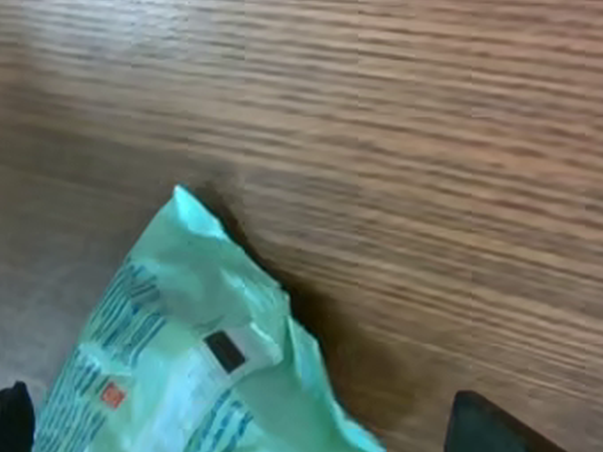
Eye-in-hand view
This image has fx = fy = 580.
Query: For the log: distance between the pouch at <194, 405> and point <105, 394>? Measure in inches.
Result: 1.0 inches
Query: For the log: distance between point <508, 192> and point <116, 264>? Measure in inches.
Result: 4.1 inches
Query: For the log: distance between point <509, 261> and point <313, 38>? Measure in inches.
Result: 2.7 inches
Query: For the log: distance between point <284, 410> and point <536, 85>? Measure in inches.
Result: 3.4 inches
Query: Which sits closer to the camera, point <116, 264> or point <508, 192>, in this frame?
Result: Point <508, 192>
